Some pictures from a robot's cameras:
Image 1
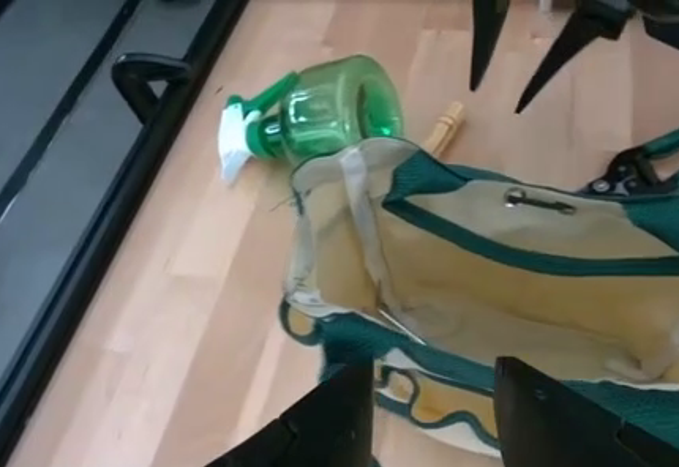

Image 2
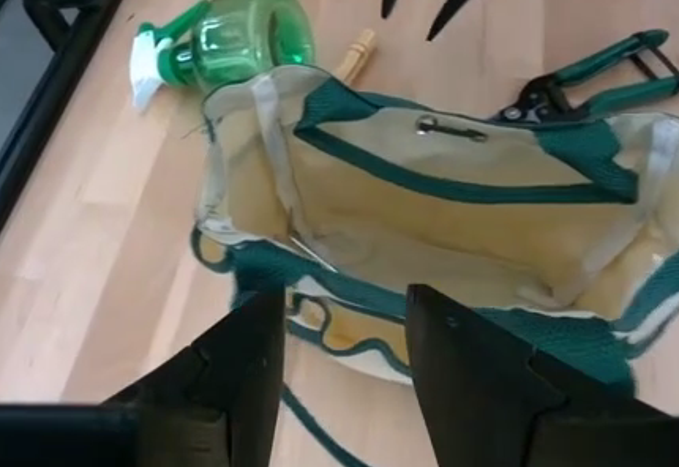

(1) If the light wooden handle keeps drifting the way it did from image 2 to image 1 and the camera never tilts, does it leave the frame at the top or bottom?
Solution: bottom
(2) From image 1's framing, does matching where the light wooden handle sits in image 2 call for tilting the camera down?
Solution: yes
